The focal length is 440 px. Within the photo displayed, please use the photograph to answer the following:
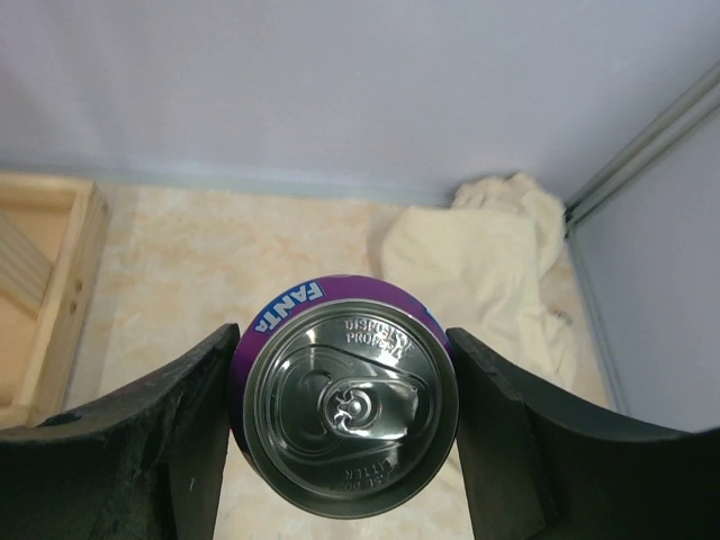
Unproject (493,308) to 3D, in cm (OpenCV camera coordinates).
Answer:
(14.1, 3.7, 46.5)

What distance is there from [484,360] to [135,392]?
79 mm

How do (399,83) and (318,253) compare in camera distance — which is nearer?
(399,83)

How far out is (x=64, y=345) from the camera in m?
0.391

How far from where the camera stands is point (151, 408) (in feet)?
0.262

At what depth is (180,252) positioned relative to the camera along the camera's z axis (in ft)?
1.575

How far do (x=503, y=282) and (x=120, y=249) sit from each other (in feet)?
1.349

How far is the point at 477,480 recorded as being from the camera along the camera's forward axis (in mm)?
105

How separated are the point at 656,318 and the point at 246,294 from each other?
473mm

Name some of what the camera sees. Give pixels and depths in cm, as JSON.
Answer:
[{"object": "purple aluminium can", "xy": [350, 422], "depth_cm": 10.7}, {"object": "crumpled cream cloth", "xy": [484, 264], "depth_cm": 48.0}]

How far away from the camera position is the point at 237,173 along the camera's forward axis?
545 millimetres

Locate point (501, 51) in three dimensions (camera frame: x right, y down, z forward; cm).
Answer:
(13.6, -21.4, 42.0)

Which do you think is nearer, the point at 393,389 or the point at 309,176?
the point at 393,389

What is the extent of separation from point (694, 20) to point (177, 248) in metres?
0.554

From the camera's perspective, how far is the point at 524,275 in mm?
489

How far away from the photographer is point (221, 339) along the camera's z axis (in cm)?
12.7

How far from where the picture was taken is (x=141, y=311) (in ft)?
1.457

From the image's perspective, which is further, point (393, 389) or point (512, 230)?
point (512, 230)
